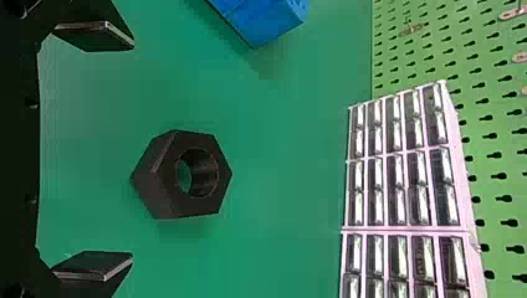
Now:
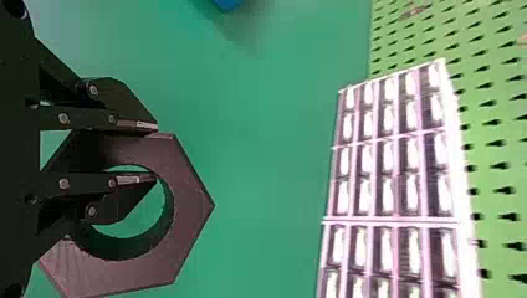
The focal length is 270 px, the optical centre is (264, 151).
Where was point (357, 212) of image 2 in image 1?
[372, 223]
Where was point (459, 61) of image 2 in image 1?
[457, 77]
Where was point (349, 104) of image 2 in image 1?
[360, 121]
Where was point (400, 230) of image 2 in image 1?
[414, 238]
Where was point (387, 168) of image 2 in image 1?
[398, 181]
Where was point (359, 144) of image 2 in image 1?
[370, 158]
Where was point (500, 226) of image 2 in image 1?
[501, 231]
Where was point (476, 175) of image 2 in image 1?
[478, 185]
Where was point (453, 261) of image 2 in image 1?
[462, 266]
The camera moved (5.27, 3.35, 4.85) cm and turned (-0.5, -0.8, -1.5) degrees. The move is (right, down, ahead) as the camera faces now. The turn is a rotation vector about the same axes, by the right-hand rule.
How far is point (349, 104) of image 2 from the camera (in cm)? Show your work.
Match in image 1: (360, 121)
Lens distortion: small
Without the rotation = (360, 121) rotated by (0.5, 0.8, 1.5) degrees = (365, 121)
Parallax in y = 121 − 104 = 17 px
Pixels from centre = 121 − 151 = -30 px
Depth = (focal length × move down − pixels from centre × move ahead) / parallax = (270 × 3.35 − (-30) × 4.85) / 17 = (904.5 − (-145.5)) / 17 = 1050 / 17 = 61.8 cm
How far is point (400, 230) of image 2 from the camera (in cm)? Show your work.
Match in image 1: (414, 238)
Lens distortion: small
Without the rotation = (414, 238) rotated by (0.5, 0.8, 1.5) degrees = (416, 240)
Parallax in x = 416 − 400 = 16 px
Pixels from centre = 416 − 264 = 152 px
Depth = (focal length × move right − pixels from centre × move ahead) / parallax = (270 × 5.27 − 152 × 4.85) / 16 = (1422.9 − 737.2) / 16 = 685.7 / 16 = 42.9 cm
